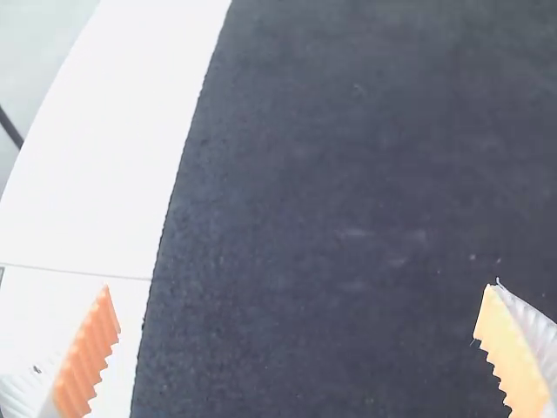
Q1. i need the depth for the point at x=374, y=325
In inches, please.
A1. 15.2 in

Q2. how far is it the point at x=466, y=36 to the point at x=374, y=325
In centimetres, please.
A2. 41.0 cm

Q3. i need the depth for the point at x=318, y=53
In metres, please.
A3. 0.559 m

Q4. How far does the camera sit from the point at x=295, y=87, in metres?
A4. 0.531 m

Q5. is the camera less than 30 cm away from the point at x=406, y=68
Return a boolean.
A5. false

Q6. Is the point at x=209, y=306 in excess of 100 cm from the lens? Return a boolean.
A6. false

